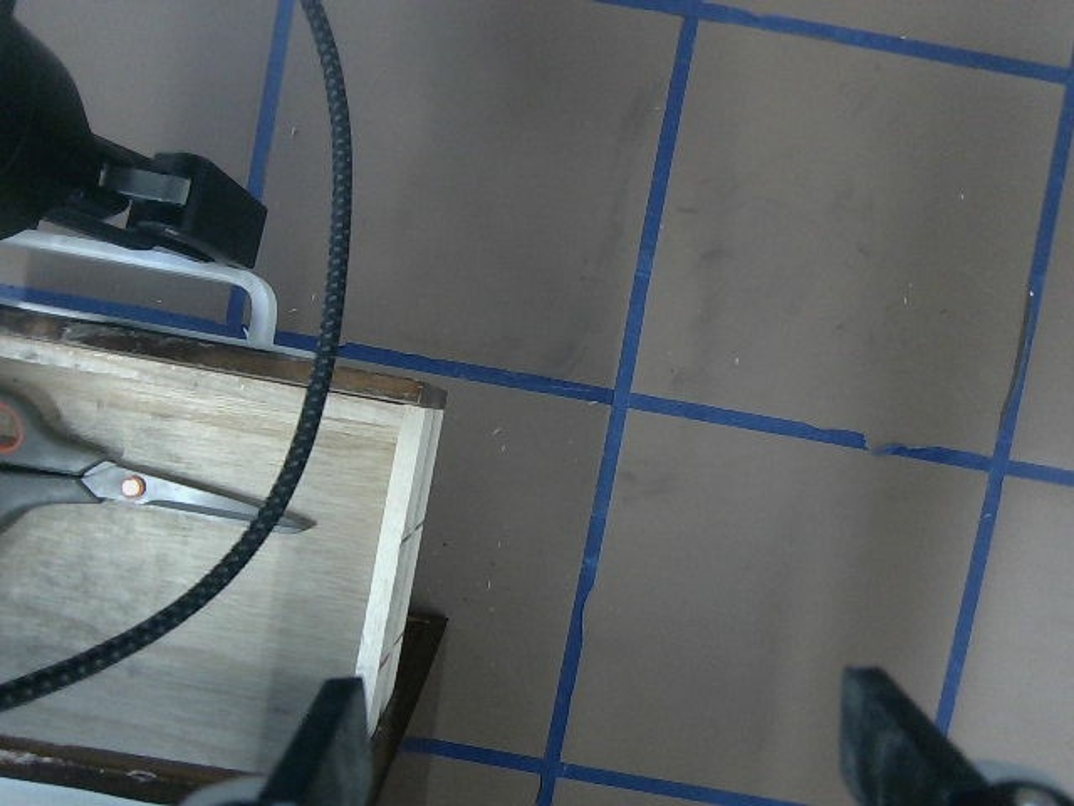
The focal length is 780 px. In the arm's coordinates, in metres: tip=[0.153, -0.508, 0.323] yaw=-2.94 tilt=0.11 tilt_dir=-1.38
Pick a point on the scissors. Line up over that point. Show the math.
Scissors: pixel (46, 469)
Spot straight below the gripper: (565, 502)
Offset right in the picture ≈ -0.232 m
Offset up in the picture ≈ 0.036 m
Picture right, in the arm's axes = (cos(yaw), sin(yaw)) = (cos(-2.94), sin(-2.94)) = (-0.980, -0.200)
Picture up, in the arm's axes = (-sin(yaw), cos(yaw)) = (0.200, -0.980)
Move = offset right * picture right + offset up * picture up = -0.232 * (-0.980, -0.200) + 0.036 * (0.200, -0.980) = (0.235, 0.011) m
Target = tip + move = (0.153, -0.508) + (0.235, 0.011) = (0.388, -0.497) m
Length of the move = sqrt(0.235^2 + 0.011^2) = 0.235 m
Lined up already (within 0.02 m)? 0.235 >= 0.02, so no
